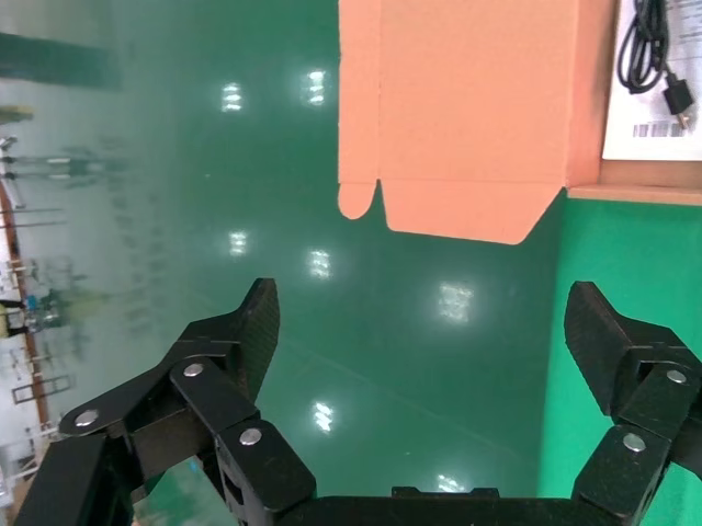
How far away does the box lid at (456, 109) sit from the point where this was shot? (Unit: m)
0.374 meters
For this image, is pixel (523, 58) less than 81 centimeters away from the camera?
yes
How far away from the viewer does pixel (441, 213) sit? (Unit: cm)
39.2 centimeters
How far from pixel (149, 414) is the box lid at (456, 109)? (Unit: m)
0.334 meters
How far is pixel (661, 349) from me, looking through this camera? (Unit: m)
0.112 meters
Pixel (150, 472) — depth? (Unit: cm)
10.8 centimeters
